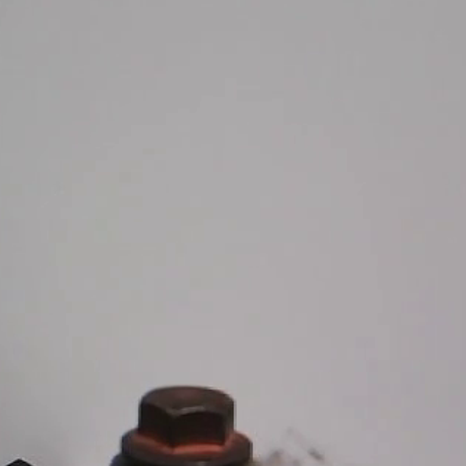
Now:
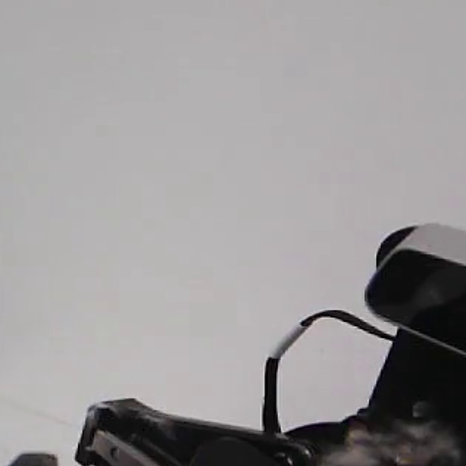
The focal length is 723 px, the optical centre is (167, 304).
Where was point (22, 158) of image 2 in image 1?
[137, 271]
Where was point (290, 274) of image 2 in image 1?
[391, 405]
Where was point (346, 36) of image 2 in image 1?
[460, 188]
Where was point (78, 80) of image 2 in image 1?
[196, 206]
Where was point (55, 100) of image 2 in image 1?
[173, 223]
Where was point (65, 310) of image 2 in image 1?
hidden
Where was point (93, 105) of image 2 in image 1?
[208, 230]
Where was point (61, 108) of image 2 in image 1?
[177, 230]
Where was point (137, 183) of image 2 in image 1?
[244, 303]
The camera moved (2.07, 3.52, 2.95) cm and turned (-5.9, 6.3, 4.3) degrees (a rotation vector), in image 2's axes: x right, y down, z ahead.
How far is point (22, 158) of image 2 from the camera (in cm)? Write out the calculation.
In image 1: (137, 271)
Lens distortion: small
Corrected for the turn = (137, 271) rotated by (5.9, -6.3, -4.3) degrees = (51, 200)
Shift in y = 200 - 158 = 42 px
Pixels from centre = 200 - 304 = -104 px
Depth = (focal length · move down - pixels from centre · move ahead) / shift = (723 · 3.52 - (-104) · 2.95) / 42 = (2544.96 - (-306.8)) / 42 = 2851.76 / 42 = 67.9 cm
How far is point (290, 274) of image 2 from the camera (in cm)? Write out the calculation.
In image 1: (391, 405)
Lens distortion: small
Corrected for the turn = (391, 405) rotated by (5.9, -6.3, -4.3) degrees = (309, 315)
Shift in y = 315 - 274 = 41 px
Pixels from centre = 315 - 304 = 11 px
Depth = (focal length · move down - pixels from centre · move ahead) / shift = (723 · 3.52 - 11 · 2.95) / 41 = (2544.96 - 32.45) / 41 = 2512.51 / 41 = 61.3 cm
